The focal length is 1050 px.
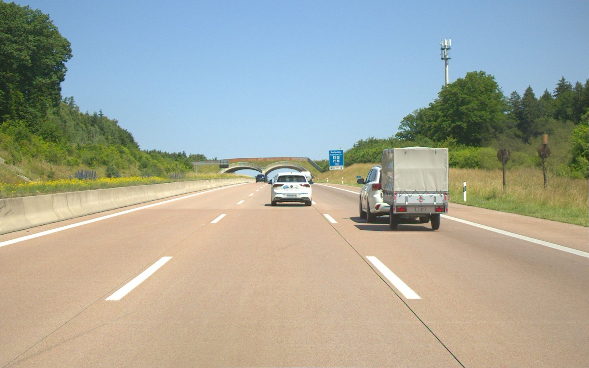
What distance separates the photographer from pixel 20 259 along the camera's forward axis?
1766cm

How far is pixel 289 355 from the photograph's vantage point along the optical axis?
8.72 metres

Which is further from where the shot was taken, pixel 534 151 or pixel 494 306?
pixel 534 151

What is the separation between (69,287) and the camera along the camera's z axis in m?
13.6

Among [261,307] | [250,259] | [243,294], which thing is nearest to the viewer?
[261,307]

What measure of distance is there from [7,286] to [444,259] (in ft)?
24.9

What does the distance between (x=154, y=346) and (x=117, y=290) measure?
13.7 feet

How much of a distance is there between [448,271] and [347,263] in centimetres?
198

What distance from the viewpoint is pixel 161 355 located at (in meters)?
8.70

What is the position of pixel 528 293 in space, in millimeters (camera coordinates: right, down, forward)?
(2932, 1402, 13091)

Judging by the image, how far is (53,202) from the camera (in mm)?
30014

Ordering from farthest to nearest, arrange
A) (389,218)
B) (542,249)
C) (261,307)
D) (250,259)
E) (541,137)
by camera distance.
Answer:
(541,137), (389,218), (542,249), (250,259), (261,307)

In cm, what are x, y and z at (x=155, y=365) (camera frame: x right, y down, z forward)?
(-108, 145, 830)

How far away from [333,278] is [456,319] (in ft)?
13.4

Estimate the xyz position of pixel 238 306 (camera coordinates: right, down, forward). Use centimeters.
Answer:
(-61, 141, 1178)

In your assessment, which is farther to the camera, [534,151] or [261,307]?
[534,151]

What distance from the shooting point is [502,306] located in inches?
467

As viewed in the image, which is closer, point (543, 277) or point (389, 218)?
point (543, 277)

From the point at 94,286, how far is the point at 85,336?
13.2 ft

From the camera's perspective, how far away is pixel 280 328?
10146mm

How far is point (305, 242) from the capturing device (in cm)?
2207

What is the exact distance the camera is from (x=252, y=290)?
530 inches

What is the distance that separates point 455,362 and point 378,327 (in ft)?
6.37
